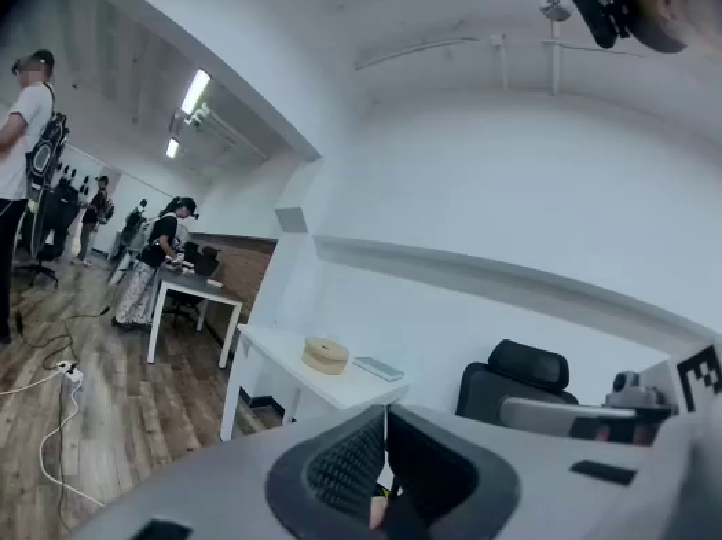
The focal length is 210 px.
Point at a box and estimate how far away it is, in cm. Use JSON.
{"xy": [327, 353], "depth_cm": 79.7}
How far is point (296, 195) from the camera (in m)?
1.489
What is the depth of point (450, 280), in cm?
110.9
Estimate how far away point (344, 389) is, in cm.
71.2
